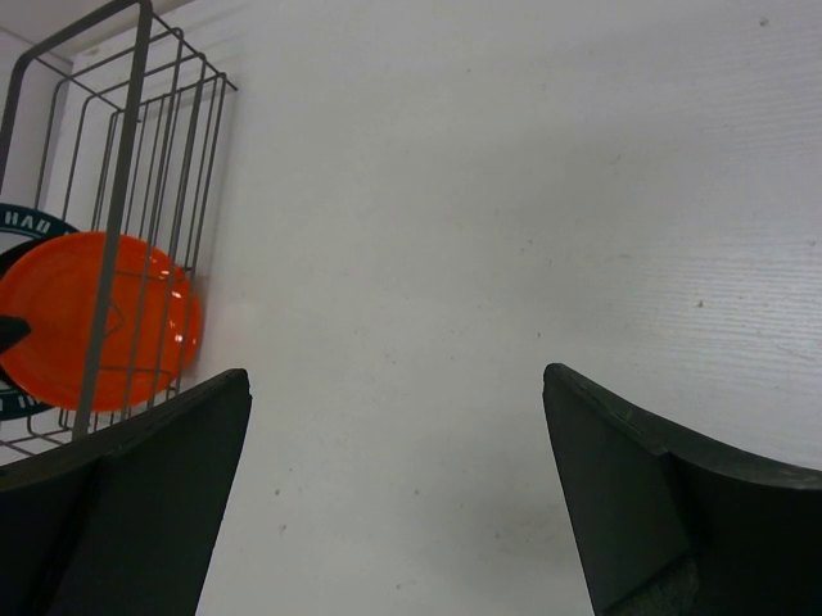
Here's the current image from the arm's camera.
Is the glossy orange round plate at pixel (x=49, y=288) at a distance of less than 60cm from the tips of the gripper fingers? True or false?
True
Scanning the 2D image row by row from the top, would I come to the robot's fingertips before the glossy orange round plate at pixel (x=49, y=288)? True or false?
False
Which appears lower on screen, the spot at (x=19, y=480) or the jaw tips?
The spot at (x=19, y=480)
